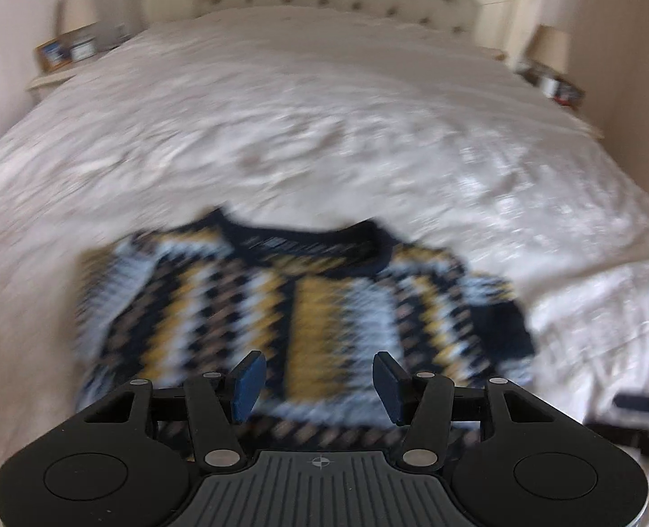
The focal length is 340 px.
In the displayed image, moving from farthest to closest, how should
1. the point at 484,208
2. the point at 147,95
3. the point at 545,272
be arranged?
the point at 147,95 → the point at 484,208 → the point at 545,272

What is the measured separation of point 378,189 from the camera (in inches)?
16.77

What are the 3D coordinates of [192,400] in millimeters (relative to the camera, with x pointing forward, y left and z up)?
(81, 36, -37)

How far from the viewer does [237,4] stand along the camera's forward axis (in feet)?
3.672

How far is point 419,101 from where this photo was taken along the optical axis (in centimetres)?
69.6

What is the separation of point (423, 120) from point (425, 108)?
0.074 meters

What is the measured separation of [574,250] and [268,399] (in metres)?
0.480

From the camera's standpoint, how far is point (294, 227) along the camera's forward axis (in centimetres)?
36.7

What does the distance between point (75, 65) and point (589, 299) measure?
187.9 centimetres

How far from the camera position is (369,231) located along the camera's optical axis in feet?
1.204

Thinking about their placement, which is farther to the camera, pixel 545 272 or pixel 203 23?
pixel 203 23

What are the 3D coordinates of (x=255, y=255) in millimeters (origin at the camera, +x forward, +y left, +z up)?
(327, 68, 8)

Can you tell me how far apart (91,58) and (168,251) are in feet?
4.996

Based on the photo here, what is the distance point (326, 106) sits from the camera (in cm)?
59.5

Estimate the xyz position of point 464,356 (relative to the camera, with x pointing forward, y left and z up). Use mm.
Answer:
(272, -125, -82)

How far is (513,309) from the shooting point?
309 millimetres

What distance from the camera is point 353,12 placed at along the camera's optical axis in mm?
1134

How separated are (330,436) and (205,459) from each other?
0.614ft

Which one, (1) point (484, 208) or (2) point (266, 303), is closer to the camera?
(2) point (266, 303)

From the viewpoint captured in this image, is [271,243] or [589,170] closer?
[271,243]

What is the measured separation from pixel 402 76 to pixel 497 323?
29.80 inches

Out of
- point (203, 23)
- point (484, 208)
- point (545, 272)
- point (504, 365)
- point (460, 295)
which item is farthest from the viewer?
point (203, 23)

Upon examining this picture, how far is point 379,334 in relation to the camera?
0.916 ft
